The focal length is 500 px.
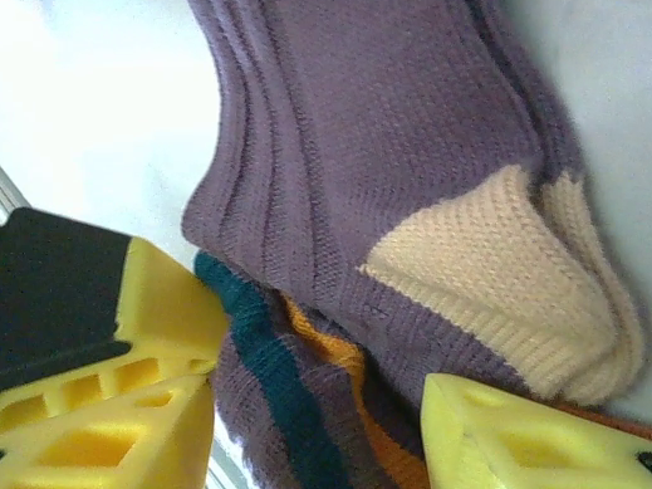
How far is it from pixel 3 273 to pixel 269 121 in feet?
0.24

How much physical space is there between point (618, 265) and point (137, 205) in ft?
0.68

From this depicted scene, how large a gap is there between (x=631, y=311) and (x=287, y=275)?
0.227 ft

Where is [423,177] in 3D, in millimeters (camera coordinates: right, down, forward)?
(18, -12, 89)

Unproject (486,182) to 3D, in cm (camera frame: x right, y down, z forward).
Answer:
(2.7, -1.0, 8.3)

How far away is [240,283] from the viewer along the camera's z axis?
13.1 cm

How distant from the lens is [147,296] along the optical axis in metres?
0.12

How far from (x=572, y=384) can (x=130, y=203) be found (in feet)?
0.69

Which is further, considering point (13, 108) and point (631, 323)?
point (13, 108)

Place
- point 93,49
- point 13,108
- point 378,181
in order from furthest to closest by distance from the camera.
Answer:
1. point 13,108
2. point 93,49
3. point 378,181

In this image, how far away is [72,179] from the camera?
1.016 feet

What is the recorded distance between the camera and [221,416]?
11.8 cm

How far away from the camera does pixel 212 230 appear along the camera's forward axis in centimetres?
13.3

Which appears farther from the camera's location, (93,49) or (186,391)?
(93,49)

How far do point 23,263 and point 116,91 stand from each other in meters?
0.11

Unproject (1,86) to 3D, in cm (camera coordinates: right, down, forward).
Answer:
(-26.0, -12.7, 38.0)

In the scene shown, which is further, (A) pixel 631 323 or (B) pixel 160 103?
(B) pixel 160 103

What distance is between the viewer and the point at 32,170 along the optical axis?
1.299ft

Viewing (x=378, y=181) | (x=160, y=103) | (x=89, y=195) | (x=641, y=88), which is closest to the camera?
(x=641, y=88)

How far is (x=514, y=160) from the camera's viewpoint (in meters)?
0.08

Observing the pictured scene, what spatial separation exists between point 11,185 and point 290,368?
51.1 cm

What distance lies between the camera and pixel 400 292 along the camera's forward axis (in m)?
0.10

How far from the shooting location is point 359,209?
0.330 feet
